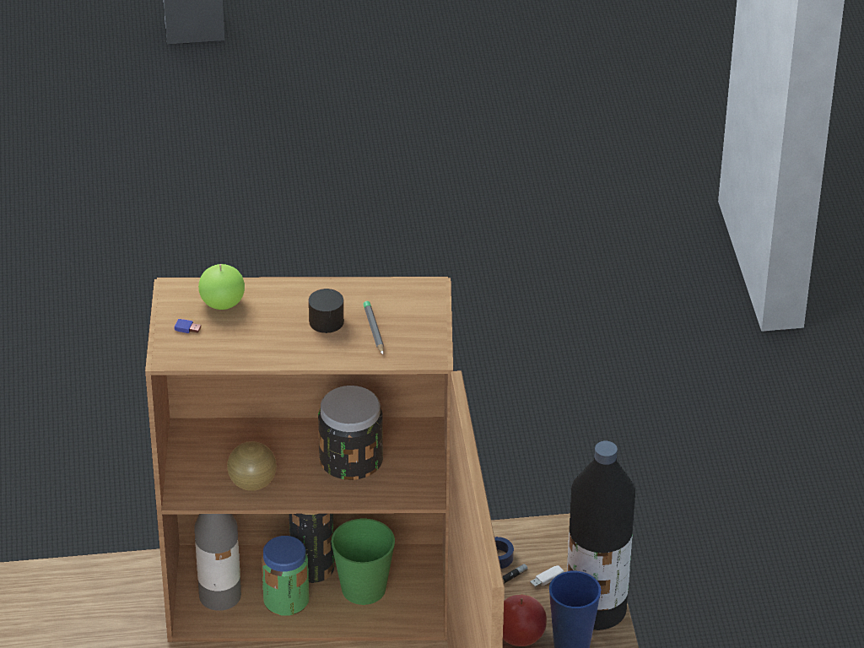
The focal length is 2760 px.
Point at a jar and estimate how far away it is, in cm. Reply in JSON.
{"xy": [350, 433], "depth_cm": 370.6}
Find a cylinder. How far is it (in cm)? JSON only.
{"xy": [326, 310], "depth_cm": 358.9}
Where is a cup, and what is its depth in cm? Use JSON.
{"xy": [574, 608], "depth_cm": 378.5}
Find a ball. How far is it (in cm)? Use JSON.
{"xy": [251, 466], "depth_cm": 370.3}
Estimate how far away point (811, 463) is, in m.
5.072
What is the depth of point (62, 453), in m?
5.080
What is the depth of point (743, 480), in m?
5.037
